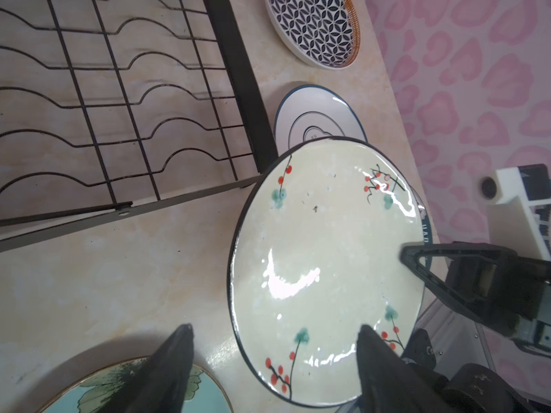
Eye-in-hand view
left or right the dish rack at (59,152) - Left
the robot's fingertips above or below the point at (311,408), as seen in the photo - Above
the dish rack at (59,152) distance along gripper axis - 15 cm
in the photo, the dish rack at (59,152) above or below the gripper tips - Above
